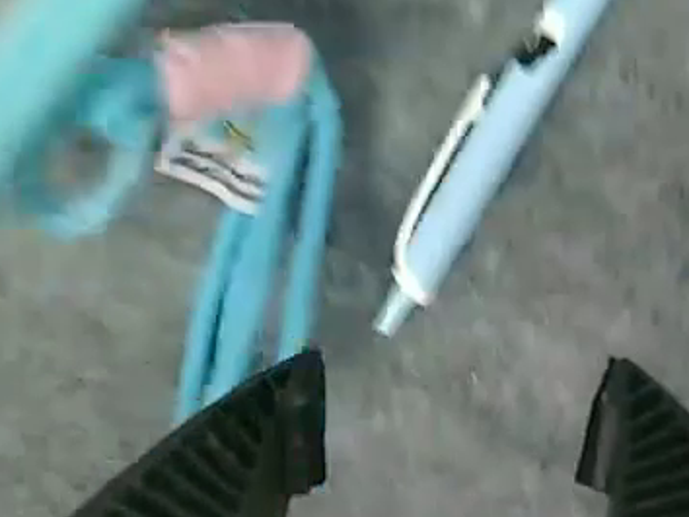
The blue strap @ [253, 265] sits 19.0 cm from the camera.
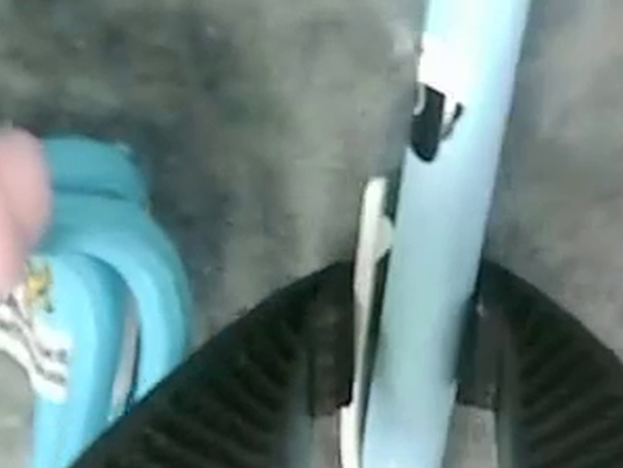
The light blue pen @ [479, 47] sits 9.9 cm from the camera.
